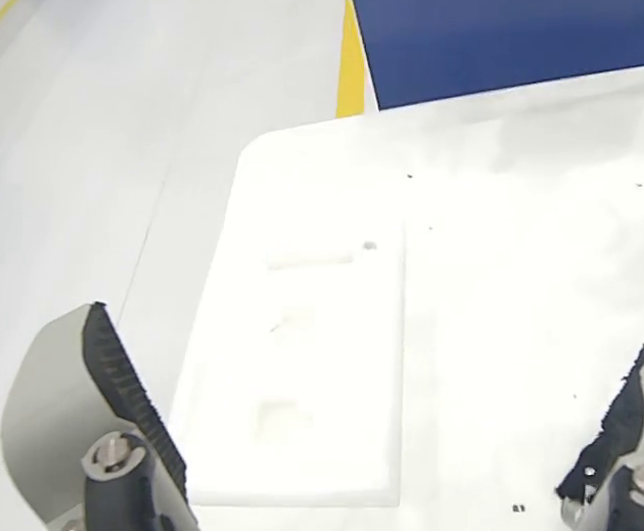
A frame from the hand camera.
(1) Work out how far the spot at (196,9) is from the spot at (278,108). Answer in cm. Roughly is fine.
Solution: 111 cm
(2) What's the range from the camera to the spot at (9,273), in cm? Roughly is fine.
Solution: 175 cm
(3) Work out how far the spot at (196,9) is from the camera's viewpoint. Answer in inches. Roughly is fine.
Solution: 103 in
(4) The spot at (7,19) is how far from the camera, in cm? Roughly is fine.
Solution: 341 cm
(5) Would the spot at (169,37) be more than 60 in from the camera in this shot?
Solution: yep
